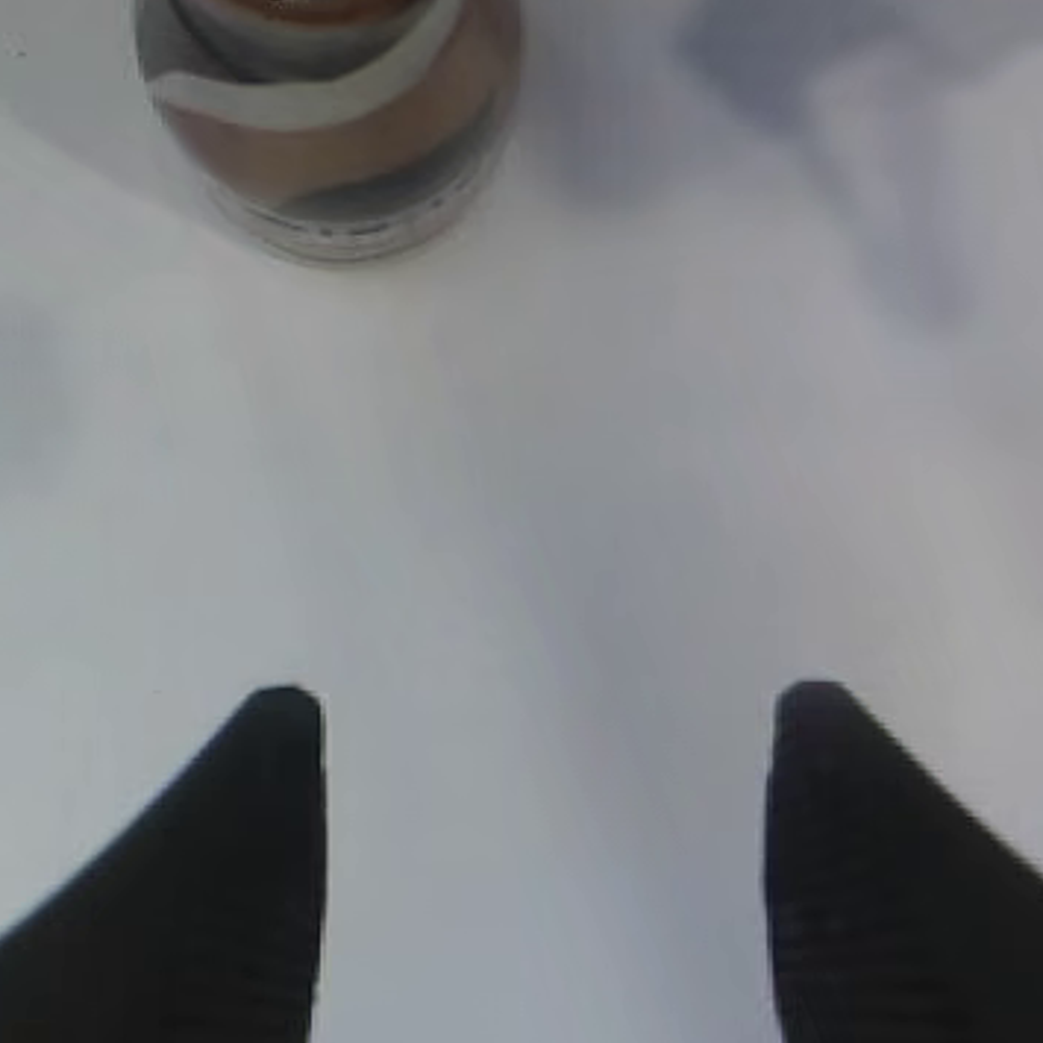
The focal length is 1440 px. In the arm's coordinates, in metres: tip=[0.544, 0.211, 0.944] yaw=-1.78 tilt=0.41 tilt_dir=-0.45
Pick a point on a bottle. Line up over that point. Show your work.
Bottle: pixel (327, 7)
Going straight down, the gripper lands at: (449, 591)
Gap right in the image ≈ -0.020 m
Gap up in the image ≈ 0.076 m
Image right, in the arm's axes = (cos(yaw), sin(yaw)) = (cos(-1.78), sin(-1.78)) = (-0.208, -0.978)
Image up, in the arm's axes = (-sin(yaw), cos(yaw)) = (0.978, -0.208)
Move = gap right × image right + gap up × image up = -0.020 × (-0.208, -0.978) + 0.076 × (0.978, -0.208) = (0.078, 0.004) m
Goal = tip + move = (0.544, 0.211) + (0.078, 0.004) = (0.622, 0.215) m
Distance to move = √(0.078² + 0.004²) = 0.078 m
Lined up before moving (within 0.02 m)? 0.078 ≥ 0.02, so no
